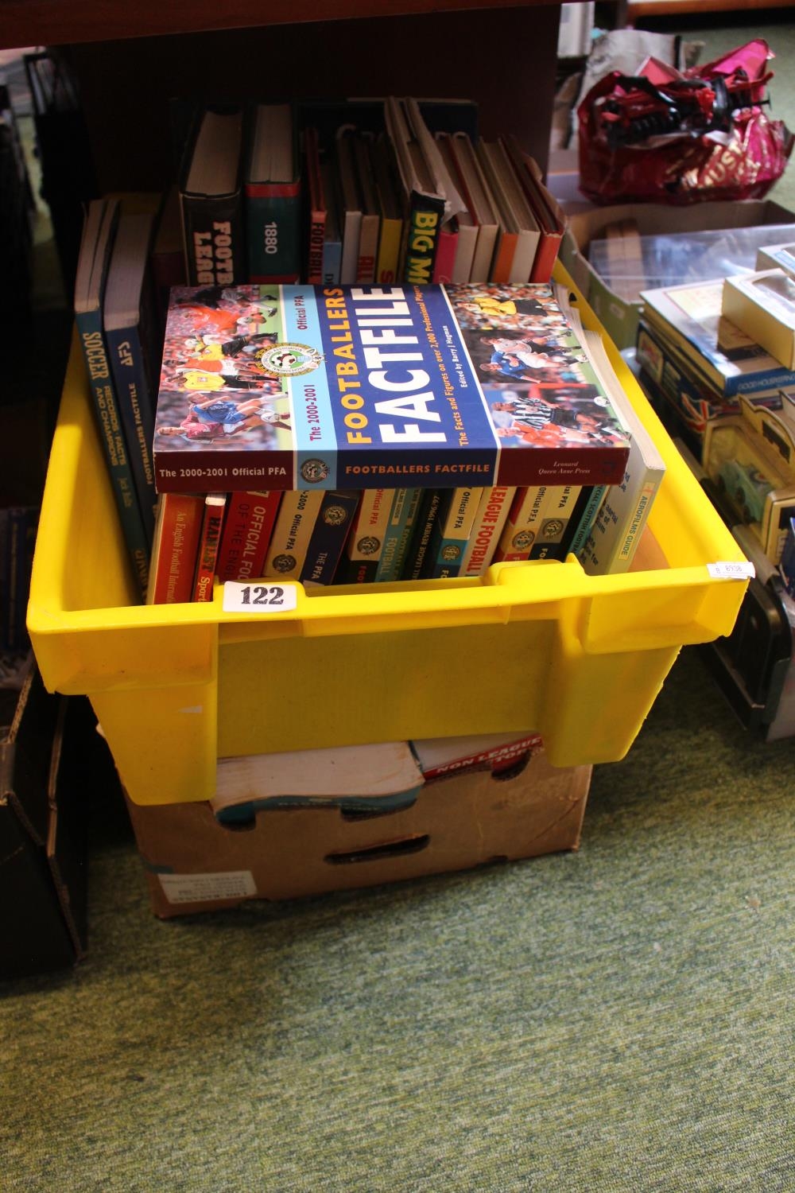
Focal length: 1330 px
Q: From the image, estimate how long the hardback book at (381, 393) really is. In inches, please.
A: 9.2 inches
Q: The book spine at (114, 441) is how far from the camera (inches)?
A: 30.3 inches
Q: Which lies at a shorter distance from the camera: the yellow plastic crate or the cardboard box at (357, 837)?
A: The yellow plastic crate
